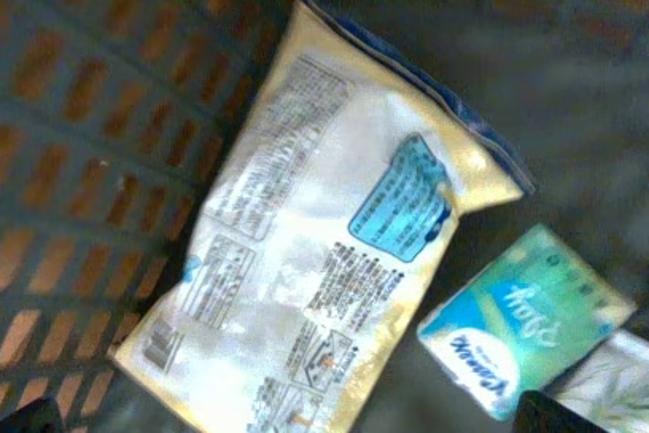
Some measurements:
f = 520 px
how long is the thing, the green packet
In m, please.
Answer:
0.076 m.
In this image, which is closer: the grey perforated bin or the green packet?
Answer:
The grey perforated bin.
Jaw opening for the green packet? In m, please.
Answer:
0.053 m.
